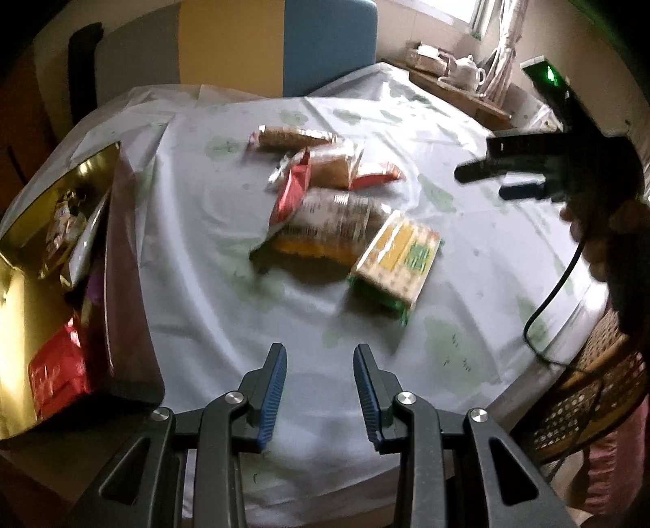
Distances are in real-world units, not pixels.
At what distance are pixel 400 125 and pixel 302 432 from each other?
45.1 centimetres

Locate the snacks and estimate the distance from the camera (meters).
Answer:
(336, 202), 0.178 meters

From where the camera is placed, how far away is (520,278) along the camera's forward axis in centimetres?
20.6

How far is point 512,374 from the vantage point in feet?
0.491

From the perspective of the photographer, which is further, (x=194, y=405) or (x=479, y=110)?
(x=479, y=110)

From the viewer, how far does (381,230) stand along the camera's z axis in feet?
0.610

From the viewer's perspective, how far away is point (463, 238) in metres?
0.224

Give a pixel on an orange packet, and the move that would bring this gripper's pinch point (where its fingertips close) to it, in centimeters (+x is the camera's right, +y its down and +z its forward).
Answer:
(325, 227), offset (0.4, -7.4, 4.0)

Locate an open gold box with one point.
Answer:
(44, 252)

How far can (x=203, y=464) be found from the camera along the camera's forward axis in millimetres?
44

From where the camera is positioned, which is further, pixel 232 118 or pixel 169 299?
pixel 232 118

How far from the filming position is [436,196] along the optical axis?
0.842 ft

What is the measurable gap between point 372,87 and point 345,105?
493 mm

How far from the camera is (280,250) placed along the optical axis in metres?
0.177

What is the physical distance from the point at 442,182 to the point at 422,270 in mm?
184

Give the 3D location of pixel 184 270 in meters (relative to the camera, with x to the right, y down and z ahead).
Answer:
(-0.098, -0.009, 0.164)

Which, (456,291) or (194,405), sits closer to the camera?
(194,405)

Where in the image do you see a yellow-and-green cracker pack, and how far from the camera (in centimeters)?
(396, 260), 17.1 centimeters

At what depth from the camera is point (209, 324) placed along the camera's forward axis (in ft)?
0.482

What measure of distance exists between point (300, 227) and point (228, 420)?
0.448ft

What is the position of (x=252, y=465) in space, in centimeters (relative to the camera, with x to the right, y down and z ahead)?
(-3.7, 10.1, 10.9)
